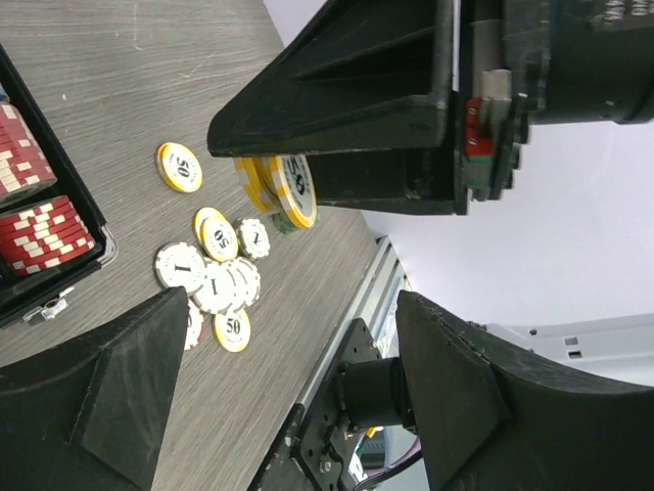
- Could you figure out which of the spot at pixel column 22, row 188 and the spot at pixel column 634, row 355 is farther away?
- the spot at pixel column 634, row 355
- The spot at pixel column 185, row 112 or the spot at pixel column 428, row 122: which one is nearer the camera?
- the spot at pixel column 428, row 122
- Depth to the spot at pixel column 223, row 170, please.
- 39.3 cm
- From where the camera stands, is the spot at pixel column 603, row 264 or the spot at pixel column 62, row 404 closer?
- the spot at pixel column 62, row 404
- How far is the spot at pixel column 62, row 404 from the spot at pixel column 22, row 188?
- 15.9 cm
